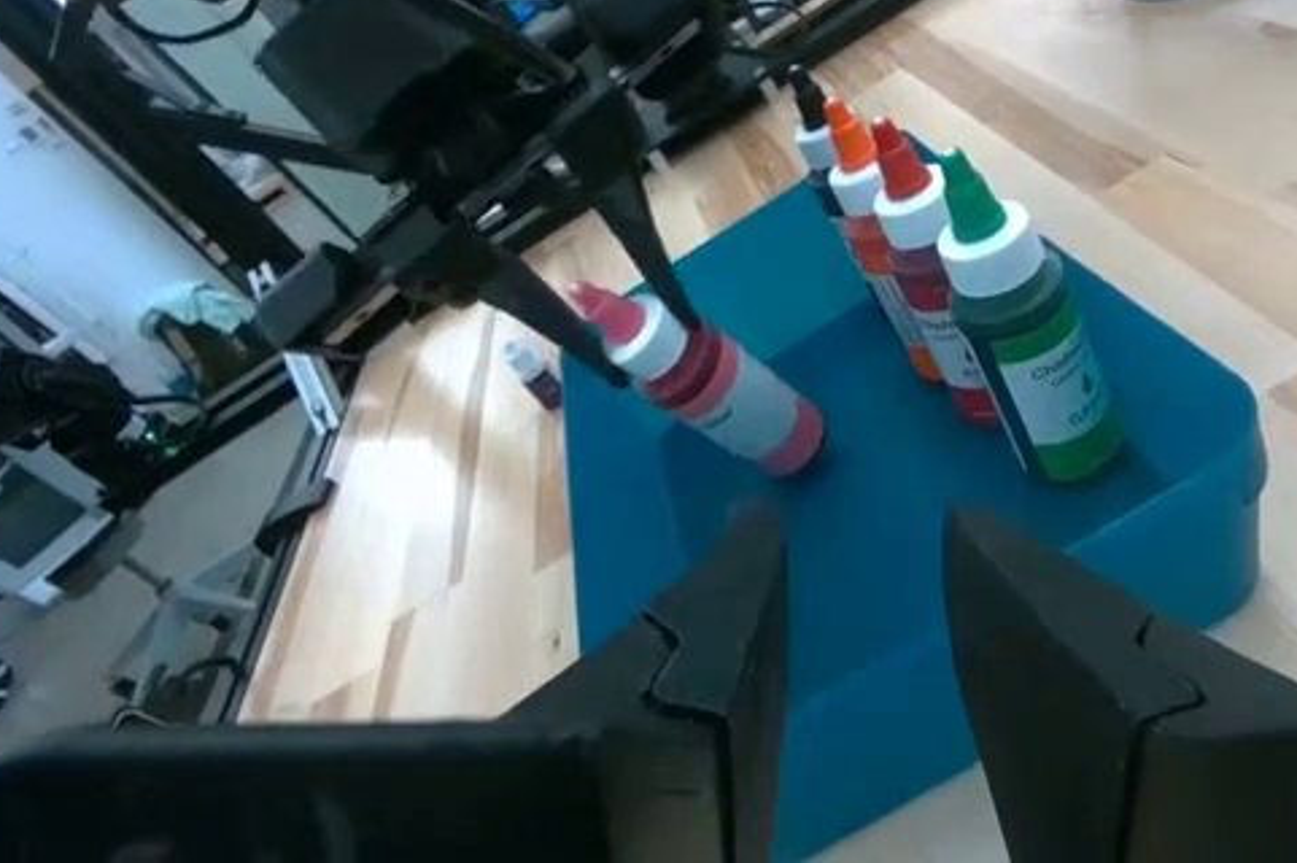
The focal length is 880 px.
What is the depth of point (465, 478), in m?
0.509
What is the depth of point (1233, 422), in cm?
21.4
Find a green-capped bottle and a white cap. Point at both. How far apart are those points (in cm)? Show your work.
Green-capped bottle: at (1015, 314), depth ≈ 24.7 cm
White cap: at (990, 265), depth ≈ 24.1 cm
Difference in the image plane ≈ 1.5 cm
Depth difference = 24.7 − 24.1 = 0.6 cm
Distance = √(difference in the image plane² + depth difference²) = √(1.5² + 0.6²) = 1.6 cm
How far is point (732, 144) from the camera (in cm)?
68.2
